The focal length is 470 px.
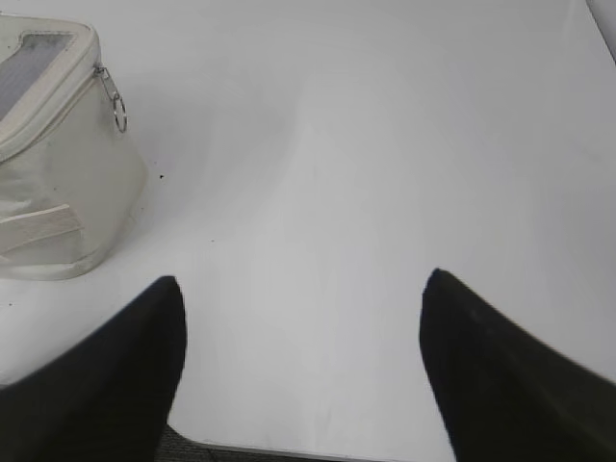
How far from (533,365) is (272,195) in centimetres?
35.2

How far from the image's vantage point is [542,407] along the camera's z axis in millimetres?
66

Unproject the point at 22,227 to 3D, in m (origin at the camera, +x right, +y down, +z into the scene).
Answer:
(-0.185, 0.009, 0.306)

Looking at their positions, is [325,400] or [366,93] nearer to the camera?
[325,400]

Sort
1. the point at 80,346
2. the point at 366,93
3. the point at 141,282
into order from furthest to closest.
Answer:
the point at 366,93 → the point at 141,282 → the point at 80,346

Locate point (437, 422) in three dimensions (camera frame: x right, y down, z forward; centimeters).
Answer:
(8.3, 13.7, 31.1)

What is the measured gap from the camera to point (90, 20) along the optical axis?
22.81 inches

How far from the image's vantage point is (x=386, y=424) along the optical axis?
0.31 meters

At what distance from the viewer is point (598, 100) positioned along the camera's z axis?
0.49 m

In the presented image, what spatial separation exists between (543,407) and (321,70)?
0.49 meters

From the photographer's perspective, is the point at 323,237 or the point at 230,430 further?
the point at 323,237

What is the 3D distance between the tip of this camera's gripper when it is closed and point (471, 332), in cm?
4.4

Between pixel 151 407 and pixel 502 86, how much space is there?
50.2 centimetres

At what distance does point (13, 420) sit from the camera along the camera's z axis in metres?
0.06

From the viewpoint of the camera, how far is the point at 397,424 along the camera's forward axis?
0.31 meters

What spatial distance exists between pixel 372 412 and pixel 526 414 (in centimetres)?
26.5

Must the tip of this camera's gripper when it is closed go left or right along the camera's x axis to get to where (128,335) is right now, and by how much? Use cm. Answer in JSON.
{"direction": "left", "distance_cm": 3.3}

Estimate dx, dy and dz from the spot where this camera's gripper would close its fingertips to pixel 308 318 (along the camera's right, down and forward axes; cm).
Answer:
(0.0, 5.3, 23.2)

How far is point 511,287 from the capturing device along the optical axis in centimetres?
36.7

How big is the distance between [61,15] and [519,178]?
56.1 cm

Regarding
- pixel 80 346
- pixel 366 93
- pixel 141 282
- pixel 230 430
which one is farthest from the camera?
pixel 366 93

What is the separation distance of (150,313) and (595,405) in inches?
3.10

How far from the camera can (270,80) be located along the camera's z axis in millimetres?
513

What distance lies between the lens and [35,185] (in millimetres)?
288

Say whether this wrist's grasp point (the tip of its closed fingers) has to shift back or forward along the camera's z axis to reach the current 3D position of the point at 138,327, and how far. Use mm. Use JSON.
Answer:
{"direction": "back", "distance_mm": 30}

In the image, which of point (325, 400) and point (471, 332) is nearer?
point (471, 332)

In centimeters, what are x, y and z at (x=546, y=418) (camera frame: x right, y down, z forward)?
(3.2, 2.8, 6.5)
